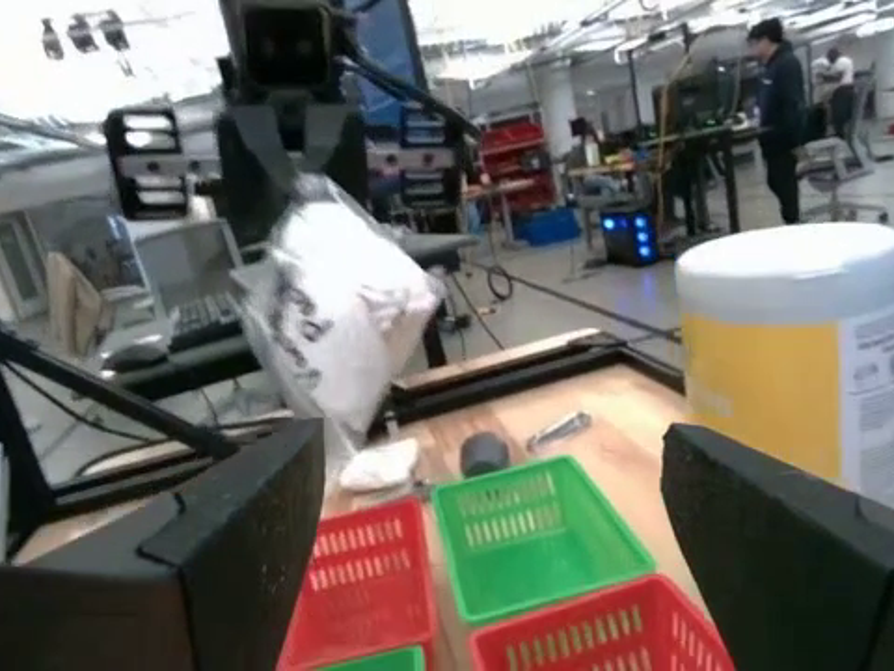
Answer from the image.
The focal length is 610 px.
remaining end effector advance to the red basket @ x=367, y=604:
24.8 centimeters
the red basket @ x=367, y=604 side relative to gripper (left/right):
left
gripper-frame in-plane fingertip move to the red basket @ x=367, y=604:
left: 6.1 centimeters, down: 28.2 centimeters
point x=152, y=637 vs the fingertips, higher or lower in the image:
lower
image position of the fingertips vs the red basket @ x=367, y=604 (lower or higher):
higher
